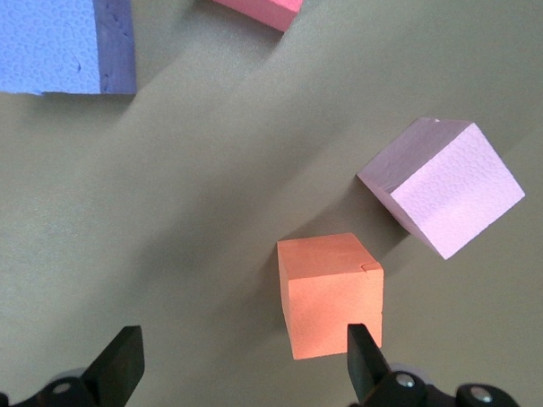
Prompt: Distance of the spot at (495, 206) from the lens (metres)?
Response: 0.203 metres or so.

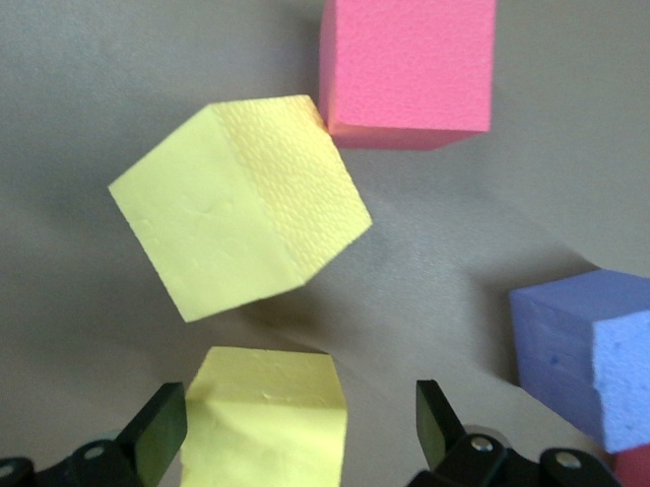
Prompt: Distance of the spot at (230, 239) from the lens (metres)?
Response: 0.127 metres or so.

